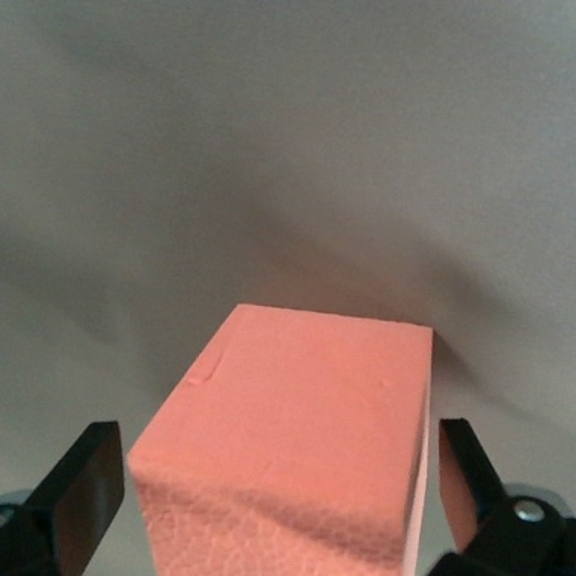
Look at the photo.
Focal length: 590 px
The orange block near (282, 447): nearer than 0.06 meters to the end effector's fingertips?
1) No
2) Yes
2
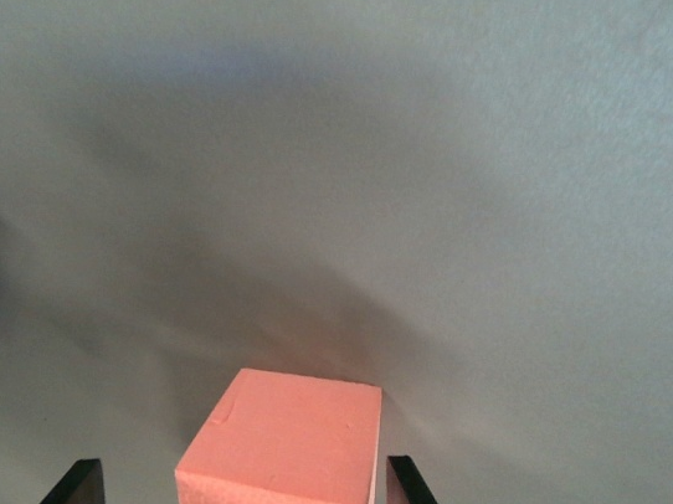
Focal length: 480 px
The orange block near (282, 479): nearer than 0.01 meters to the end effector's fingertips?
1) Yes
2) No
2
